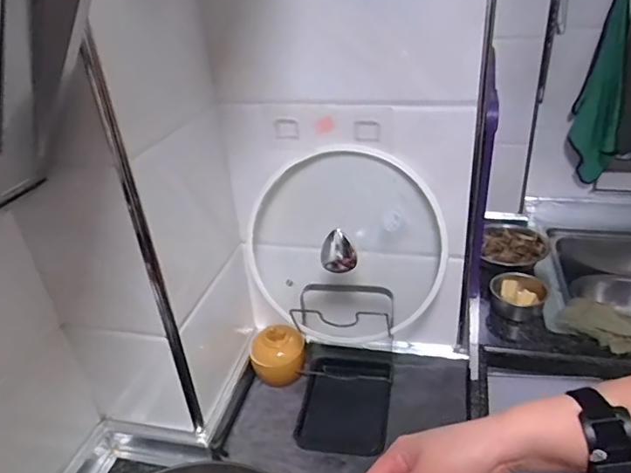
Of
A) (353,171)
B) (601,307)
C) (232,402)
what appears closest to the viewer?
(353,171)

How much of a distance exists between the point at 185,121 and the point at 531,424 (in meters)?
0.634

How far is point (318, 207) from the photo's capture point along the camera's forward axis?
797 mm

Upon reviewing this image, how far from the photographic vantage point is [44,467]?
82.0 cm

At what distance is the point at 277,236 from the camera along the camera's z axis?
840 mm

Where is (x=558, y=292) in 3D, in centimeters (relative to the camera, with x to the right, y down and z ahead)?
(53.3, 12.3, 106.1)

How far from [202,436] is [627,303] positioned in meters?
1.116

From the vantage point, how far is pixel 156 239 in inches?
34.67

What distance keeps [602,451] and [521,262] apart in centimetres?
81.2

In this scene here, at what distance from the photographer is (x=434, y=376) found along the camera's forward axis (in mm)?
873

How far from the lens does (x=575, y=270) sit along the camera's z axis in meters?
1.317

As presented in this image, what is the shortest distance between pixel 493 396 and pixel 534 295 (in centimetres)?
22.9

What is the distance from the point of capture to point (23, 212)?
61.6 cm

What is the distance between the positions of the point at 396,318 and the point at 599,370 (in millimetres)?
408

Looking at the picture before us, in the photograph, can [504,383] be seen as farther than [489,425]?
Yes

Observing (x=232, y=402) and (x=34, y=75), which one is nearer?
(x=34, y=75)

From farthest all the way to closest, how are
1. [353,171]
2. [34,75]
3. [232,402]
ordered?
1. [232,402]
2. [353,171]
3. [34,75]

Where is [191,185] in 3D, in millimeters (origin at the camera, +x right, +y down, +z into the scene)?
(-202, -84, 839)

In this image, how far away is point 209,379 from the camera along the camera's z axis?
0.943m

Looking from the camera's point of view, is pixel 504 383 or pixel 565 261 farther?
pixel 565 261

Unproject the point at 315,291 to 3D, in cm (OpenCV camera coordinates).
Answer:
(0.1, 9.0, 81.3)

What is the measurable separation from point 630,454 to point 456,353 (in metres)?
0.534

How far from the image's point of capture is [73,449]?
2.717 ft
